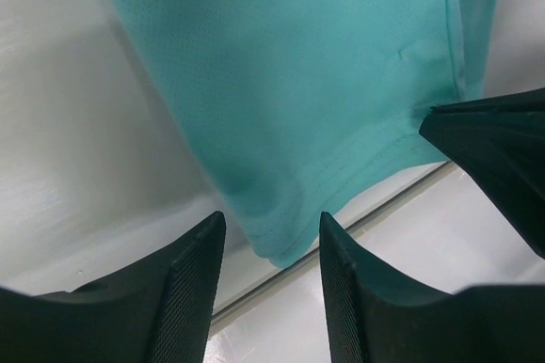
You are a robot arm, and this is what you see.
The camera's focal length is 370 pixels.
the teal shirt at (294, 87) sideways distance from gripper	right 1.0 centimeters
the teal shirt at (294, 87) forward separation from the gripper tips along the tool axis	4.0 centimeters
